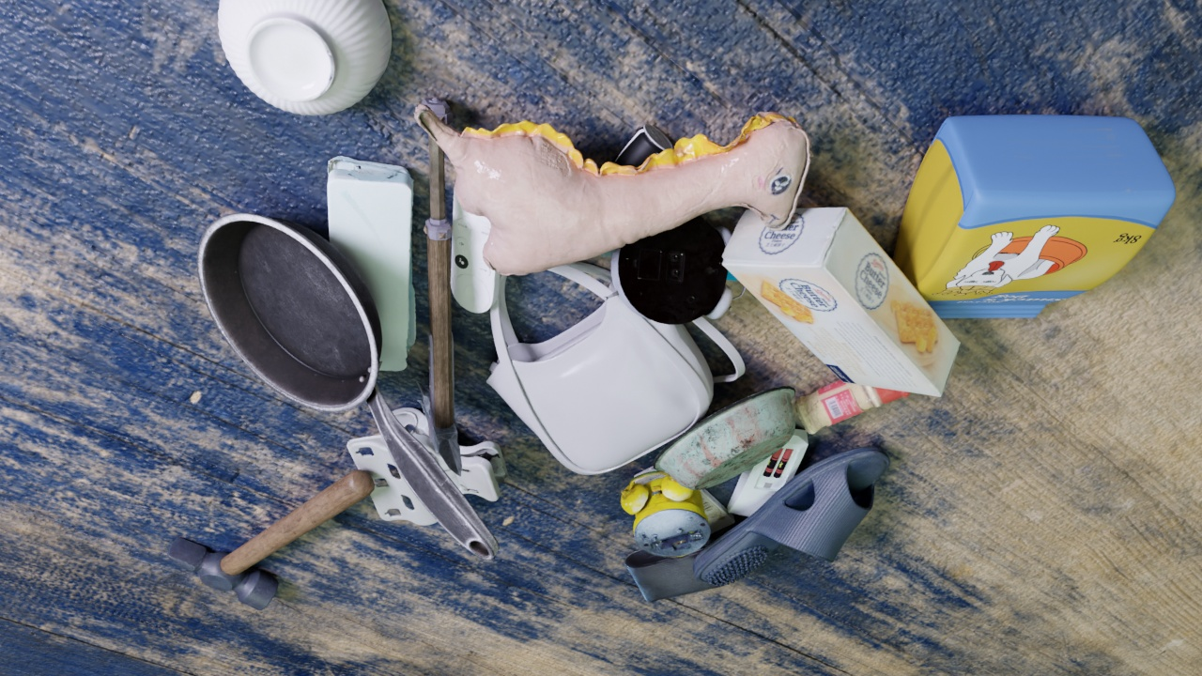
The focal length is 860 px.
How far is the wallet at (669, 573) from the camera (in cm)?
105.6
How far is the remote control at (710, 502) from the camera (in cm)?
97.7
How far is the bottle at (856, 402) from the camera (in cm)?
85.7
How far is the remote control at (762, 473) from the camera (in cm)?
94.5
